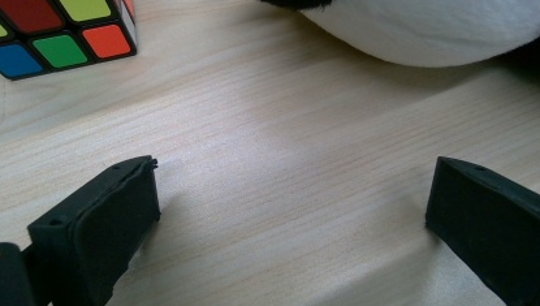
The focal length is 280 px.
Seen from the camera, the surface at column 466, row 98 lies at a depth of 0.120m.
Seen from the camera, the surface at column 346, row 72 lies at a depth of 0.126m.
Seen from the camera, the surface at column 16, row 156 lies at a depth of 0.105m.
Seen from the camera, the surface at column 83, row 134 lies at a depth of 0.110m.
